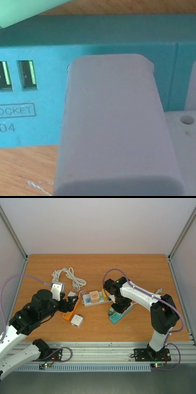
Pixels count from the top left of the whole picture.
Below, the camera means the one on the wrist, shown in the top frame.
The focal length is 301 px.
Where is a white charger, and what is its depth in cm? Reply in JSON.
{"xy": [112, 155], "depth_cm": 6.5}
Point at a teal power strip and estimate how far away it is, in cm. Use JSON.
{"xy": [104, 33], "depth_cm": 11.7}
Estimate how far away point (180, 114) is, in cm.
12.3
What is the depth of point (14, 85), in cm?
11.5
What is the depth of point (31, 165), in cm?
18.3
